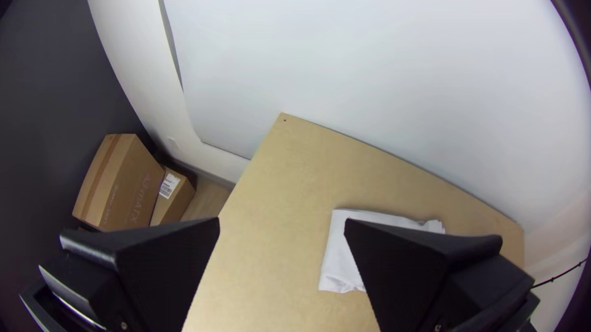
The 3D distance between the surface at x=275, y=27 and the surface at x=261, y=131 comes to 41.0 cm.
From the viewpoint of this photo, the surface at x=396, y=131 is 51.6 cm away.
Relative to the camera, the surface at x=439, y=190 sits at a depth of 52.0 cm.
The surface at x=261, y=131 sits 76.7 cm from the camera.
